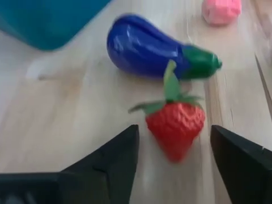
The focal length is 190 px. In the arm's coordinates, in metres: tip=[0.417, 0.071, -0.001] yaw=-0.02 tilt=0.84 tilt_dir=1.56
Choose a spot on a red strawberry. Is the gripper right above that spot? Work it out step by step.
Red strawberry: pixel (175, 126)
Where the gripper would land: (180, 132)
Error right in the image ≈ -0.003 m
Error up in the image ≈ -0.001 m
Image right, in the arm's axes = (cos(yaw), sin(yaw)) = (cos(-0.02), sin(-0.02)) = (1.000, -0.020)
Image up, in the arm's axes = (-sin(yaw), cos(yaw)) = (0.020, 1.000)
Move = error right × image right + error up × image up = -0.003 × (1.000, -0.020) + (-0.001) × (0.020, 1.000) = (-0.003, -0.001) m
Goal = tip + move = (0.417, 0.071) + (-0.003, -0.001) = (0.414, 0.070) m
Length of the move = √((-0.003)² + (-0.001)²) = 0.003 m
Lined up (within 0.02 m)? 0.003 < 0.02, so yes
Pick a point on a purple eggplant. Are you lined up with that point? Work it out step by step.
Purple eggplant: pixel (146, 52)
Where the gripper would land: (180, 132)
Error right in the image ≈ -0.020 m
Error up in the image ≈ 0.044 m
Image right, in the arm's axes = (cos(yaw), sin(yaw)) = (cos(-0.02), sin(-0.02)) = (1.000, -0.020)
Image up, in the arm's axes = (-sin(yaw), cos(yaw)) = (0.020, 1.000)
Move = error right × image right + error up × image up = -0.020 × (1.000, -0.020) + 0.044 × (0.020, 1.000) = (-0.019, 0.044) m
Goal = tip + move = (0.417, 0.071) + (-0.019, 0.044) = (0.398, 0.115) m
Length of the move = √((-0.019)² + 0.044²) = 0.048 m
Lined up (within 0.02 m)? 0.048 ≥ 0.02, so no
